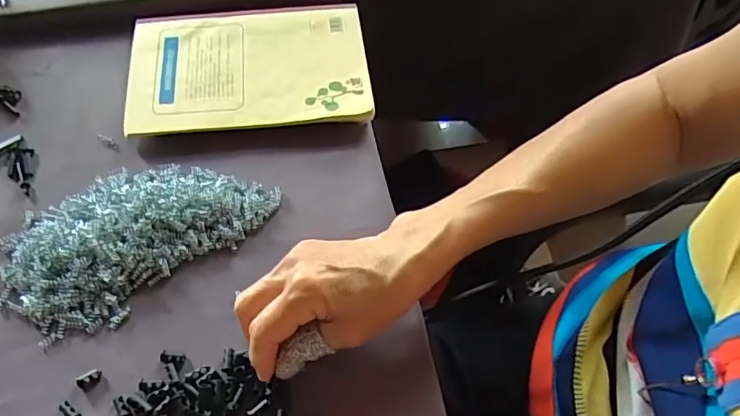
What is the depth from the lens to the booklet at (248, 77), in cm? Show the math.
Edge pixels: (127, 78), (366, 62)
Real span across the line of sight ≈ 21.0 cm
Span in the image = √((366 - 127)² + (78 - 62)²) = 240 px
Focal length ≈ 520 px
Distance = focal length × real span / span in the image = 520 × 21.0 / 240 = 45.5 cm
